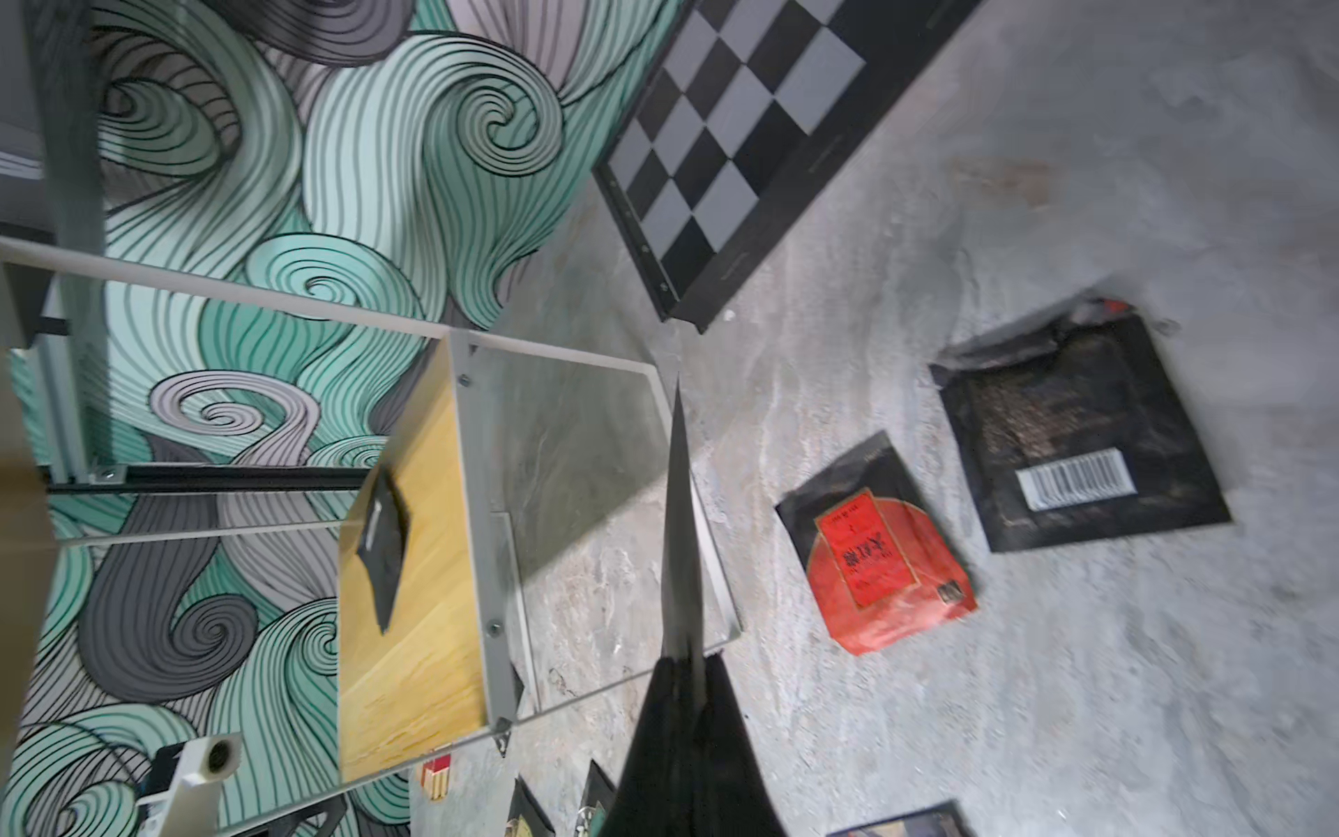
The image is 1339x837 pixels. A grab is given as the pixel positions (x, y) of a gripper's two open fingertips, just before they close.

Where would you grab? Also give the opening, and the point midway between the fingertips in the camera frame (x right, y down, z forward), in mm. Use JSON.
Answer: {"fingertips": [[801, 581], [942, 504]], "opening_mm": 90, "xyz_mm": [99, 67, 252]}

